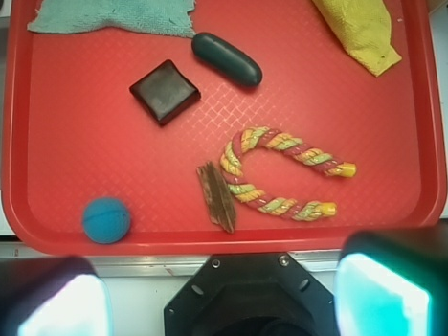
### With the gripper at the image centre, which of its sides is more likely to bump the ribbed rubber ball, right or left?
left

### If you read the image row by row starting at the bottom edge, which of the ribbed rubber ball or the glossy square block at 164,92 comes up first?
the ribbed rubber ball

